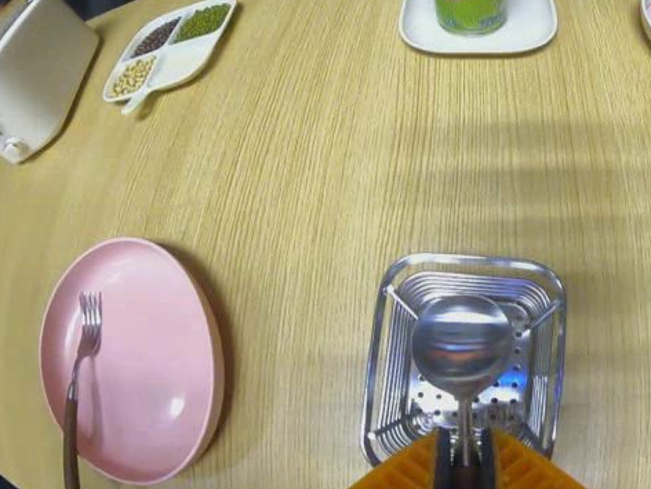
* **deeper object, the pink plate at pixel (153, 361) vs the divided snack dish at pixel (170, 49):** The divided snack dish.
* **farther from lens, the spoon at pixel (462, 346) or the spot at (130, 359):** The spot at (130, 359).
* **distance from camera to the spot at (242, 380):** 294 mm.
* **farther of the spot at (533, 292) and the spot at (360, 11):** The spot at (360, 11).
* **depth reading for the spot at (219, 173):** 363 mm.
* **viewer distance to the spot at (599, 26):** 296 mm.
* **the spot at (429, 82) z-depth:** 325 mm.
